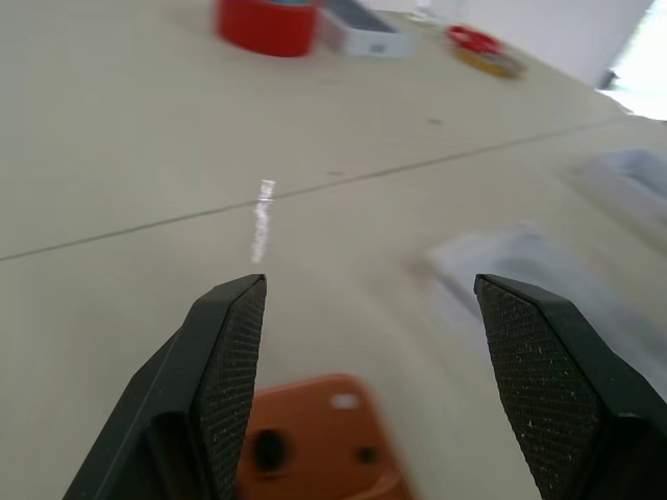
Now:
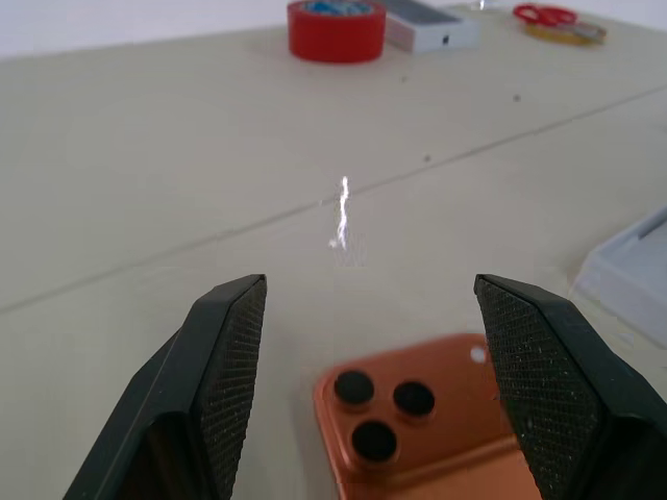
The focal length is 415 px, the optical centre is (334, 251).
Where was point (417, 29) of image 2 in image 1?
[351, 32]
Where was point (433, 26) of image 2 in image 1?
[366, 31]
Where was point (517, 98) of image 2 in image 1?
[437, 122]
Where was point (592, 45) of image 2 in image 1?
[513, 79]
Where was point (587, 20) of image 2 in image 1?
[510, 53]
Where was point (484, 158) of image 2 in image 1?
[392, 182]
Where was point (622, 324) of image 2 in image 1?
[487, 369]
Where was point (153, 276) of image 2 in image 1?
[2, 283]
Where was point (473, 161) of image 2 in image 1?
[382, 184]
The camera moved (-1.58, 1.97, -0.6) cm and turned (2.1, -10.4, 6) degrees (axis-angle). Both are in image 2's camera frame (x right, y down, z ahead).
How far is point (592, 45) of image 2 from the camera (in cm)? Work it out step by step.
In image 1: (513, 79)
Lens distortion: small
With the camera's turn undone = (513, 79) rotated by (-2.1, 10.4, -6) degrees = (586, 58)
Parallax in y = 58 - 45 = 13 px
Pixels from centre = 58 - 251 = -193 px
Depth = (focal length * move down - pixels from centre * move ahead) / parallax = (415 * 1.97 - (-193) * (-0.6)) / 13 = (817.55 - 115.8) / 13 = 701.75 / 13 = 54.0 cm
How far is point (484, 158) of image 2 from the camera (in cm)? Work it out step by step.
In image 1: (392, 182)
Lens distortion: small
With the camera's turn undone = (392, 182) rotated by (-2.1, 10.4, -6) degrees = (464, 185)
Parallax in y = 185 - 158 = 27 px
Pixels from centre = 185 - 251 = -66 px
Depth = (focal length * move down - pixels from centre * move ahead) / parallax = (415 * 1.97 - (-66) * (-0.6)) / 27 = (817.55 - 39.6) / 27 = 777.95 / 27 = 28.8 cm
